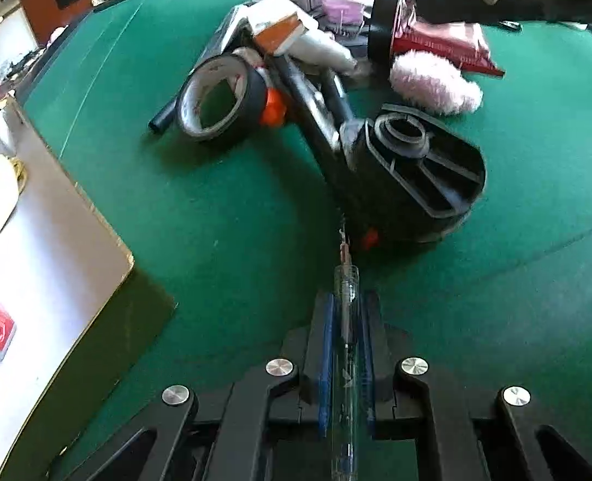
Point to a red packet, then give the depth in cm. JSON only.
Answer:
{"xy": [450, 45], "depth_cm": 19.1}

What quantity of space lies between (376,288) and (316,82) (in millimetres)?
145

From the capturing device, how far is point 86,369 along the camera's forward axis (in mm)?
106

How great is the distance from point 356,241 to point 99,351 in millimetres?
117

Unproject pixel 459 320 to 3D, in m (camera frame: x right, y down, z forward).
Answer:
(0.067, 0.035, 0.125)

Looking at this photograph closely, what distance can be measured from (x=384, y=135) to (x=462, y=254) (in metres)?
0.07

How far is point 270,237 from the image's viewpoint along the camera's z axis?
158 millimetres

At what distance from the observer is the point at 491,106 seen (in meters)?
0.19

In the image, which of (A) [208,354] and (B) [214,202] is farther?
(B) [214,202]

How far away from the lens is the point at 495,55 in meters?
0.23

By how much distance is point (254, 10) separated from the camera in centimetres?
22.7

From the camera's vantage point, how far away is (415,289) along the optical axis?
136 millimetres

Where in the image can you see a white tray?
(57, 242)

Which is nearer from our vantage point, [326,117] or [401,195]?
[401,195]

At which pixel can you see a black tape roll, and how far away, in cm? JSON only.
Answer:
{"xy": [220, 100], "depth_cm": 21.6}

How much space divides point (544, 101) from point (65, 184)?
324 mm

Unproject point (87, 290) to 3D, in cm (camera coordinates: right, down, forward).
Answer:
(-8.0, 2.0, 11.0)

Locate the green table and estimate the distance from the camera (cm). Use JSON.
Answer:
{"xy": [532, 285], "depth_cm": 12.6}

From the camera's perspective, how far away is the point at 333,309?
10.8cm

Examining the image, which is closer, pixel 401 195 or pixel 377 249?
pixel 401 195

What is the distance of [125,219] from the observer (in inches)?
6.94
